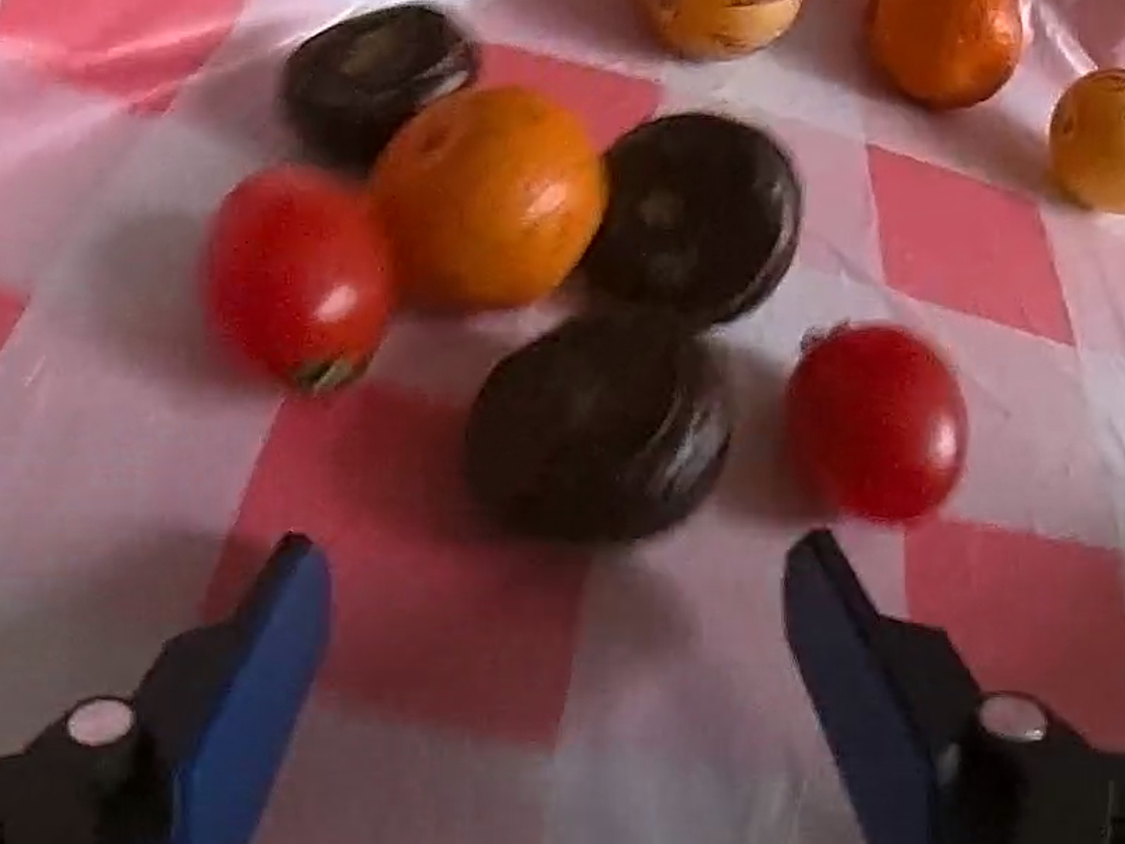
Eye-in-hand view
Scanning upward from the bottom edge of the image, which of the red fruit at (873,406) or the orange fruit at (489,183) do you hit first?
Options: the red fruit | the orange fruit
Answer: the red fruit
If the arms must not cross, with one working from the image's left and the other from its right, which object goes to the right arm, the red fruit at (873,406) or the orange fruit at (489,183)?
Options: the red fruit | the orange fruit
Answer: the red fruit
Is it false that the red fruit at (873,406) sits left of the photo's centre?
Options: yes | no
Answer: yes
